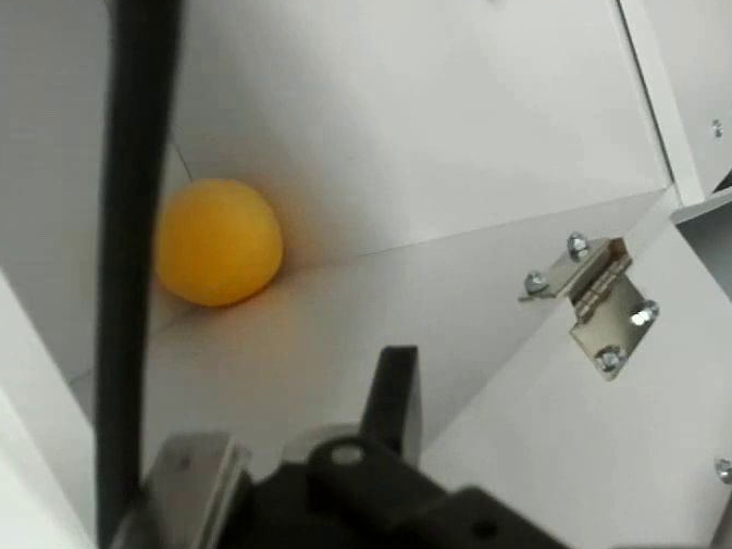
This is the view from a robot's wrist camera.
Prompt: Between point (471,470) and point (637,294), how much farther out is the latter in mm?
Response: 64 mm.

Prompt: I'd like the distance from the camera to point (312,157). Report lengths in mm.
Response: 407 mm.

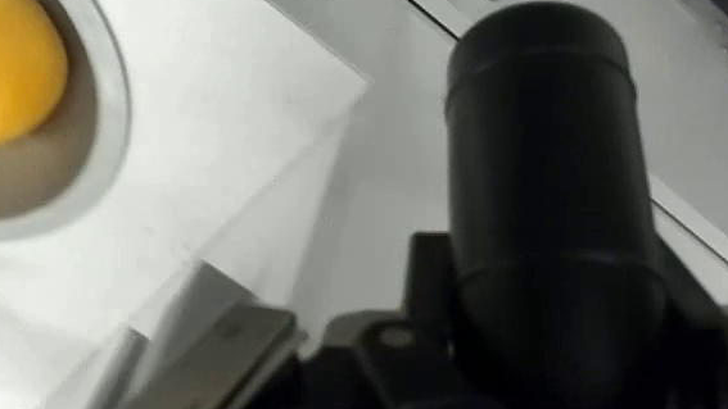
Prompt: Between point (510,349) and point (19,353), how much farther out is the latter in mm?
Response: 276 mm.

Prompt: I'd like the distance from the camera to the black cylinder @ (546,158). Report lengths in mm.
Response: 151 mm.

